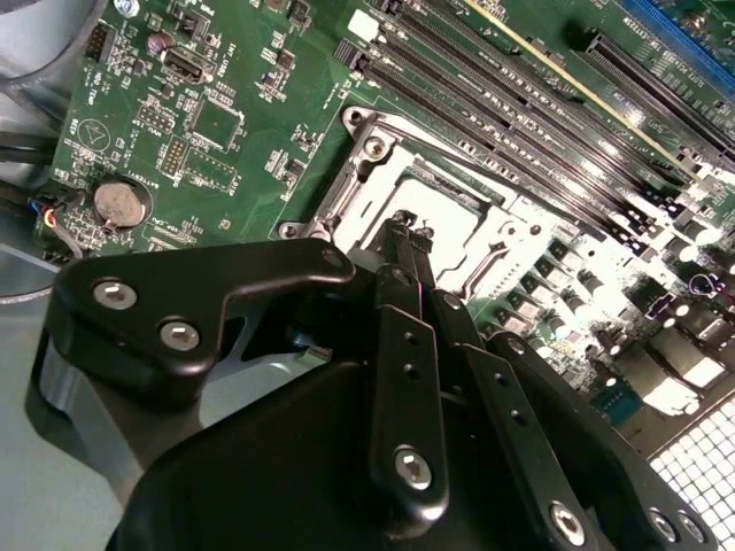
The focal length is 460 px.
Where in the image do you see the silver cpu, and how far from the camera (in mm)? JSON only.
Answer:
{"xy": [442, 211], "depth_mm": 190}

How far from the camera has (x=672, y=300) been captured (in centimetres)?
21.5

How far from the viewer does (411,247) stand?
14.9 centimetres

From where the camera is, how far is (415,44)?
162 millimetres

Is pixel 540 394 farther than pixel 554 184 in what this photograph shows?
No

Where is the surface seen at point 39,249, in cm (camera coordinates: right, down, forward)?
(-14.3, -1.0, 19.7)

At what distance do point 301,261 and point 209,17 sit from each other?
0.110 meters

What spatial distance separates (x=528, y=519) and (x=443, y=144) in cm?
14.7

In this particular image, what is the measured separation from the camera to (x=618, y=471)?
0.085m

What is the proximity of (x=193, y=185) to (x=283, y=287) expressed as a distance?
0.113 metres

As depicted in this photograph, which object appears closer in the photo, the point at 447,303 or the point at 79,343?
the point at 79,343

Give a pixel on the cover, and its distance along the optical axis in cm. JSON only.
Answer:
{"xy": [355, 191], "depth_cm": 18.6}

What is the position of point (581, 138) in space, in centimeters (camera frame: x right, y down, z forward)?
(8.7, -5.4, 18.2)

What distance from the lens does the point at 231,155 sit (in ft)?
0.601

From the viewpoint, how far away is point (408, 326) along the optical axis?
9.7 cm

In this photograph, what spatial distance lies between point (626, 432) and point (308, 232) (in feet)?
0.665

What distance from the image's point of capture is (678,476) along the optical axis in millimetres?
214

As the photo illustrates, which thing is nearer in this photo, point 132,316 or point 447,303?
point 132,316

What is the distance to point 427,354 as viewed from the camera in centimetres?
9.1
